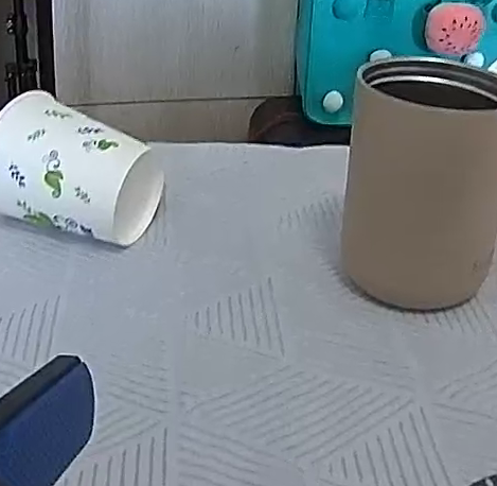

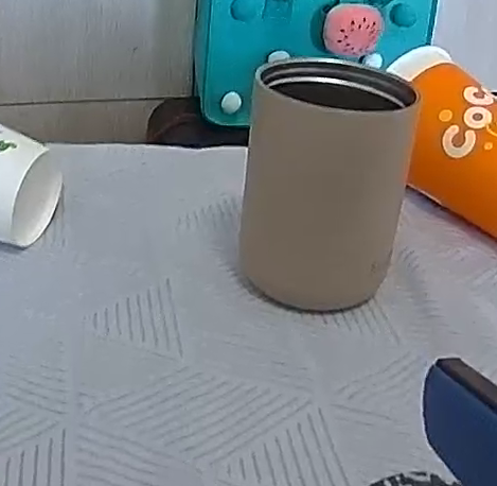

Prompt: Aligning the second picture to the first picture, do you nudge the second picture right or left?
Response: right

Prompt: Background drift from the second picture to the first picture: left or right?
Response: right

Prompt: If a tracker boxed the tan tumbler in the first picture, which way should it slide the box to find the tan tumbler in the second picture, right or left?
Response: left

